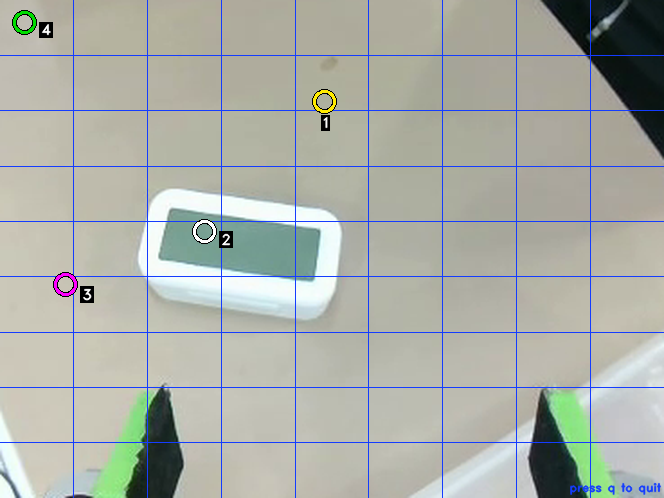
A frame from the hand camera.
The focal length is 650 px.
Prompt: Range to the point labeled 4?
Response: approx. 55.3 centimeters

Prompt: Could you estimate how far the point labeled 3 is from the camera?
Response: approx. 46.7 centimeters

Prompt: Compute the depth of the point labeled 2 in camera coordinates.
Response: approx. 44.4 centimeters

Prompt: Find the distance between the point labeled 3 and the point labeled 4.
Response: approx. 27.5 centimeters

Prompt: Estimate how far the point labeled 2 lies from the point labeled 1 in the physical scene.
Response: approx. 17.3 centimeters

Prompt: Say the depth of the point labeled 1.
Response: approx. 54.6 centimeters

